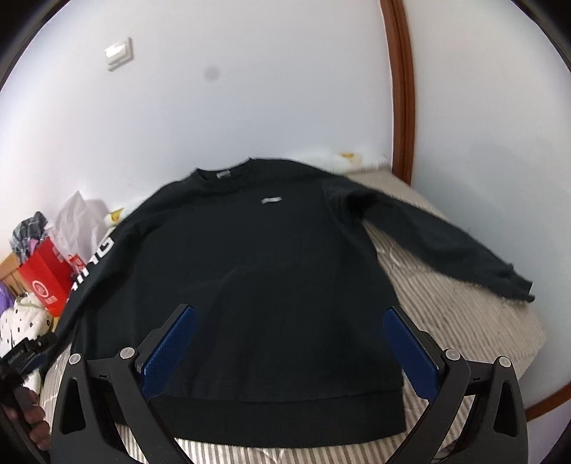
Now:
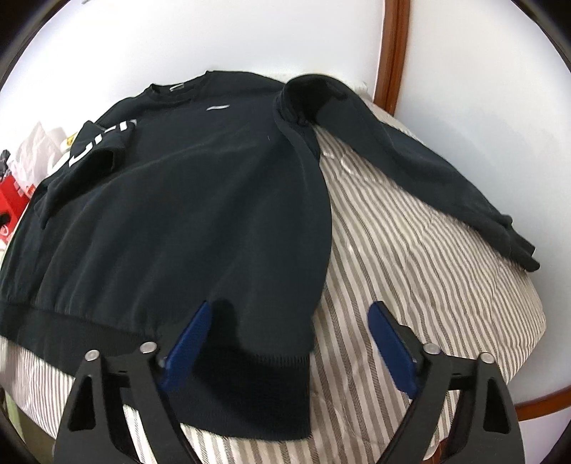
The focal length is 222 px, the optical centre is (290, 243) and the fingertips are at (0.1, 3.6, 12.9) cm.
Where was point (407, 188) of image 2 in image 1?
[437, 268]
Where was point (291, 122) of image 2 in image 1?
[348, 224]
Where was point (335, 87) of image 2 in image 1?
[383, 199]
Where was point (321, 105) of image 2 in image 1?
[369, 206]
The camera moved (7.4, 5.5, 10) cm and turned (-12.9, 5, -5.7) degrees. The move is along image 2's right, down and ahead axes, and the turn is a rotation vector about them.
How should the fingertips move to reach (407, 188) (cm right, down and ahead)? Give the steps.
In image 1: (437, 268)
Lens distortion: too large to triangulate
Depth by eye ≈ 21.9 cm
Right of the camera ≈ 13.2 cm
Down from the camera ≈ -6.2 cm
Offset = (right, down, depth) - fingertips = (13.2, -6.2, 21.9) - (0.1, 3.6, 12.9) = (13.1, -9.8, 9.0) cm
If I closed now, would that point be between the fingertips? no
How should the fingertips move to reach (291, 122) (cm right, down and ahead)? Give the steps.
In image 1: (348, 224)
Lens distortion: too large to triangulate
Depth by eye ≈ 26.8 cm
Right of the camera ≈ 0.2 cm
Down from the camera ≈ -16.4 cm
Offset = (right, down, depth) - fingertips = (0.2, -16.4, 26.8) - (0.1, 3.6, 12.9) = (0.1, -20.0, 13.9) cm
If I closed now, would that point be between the fingertips? no
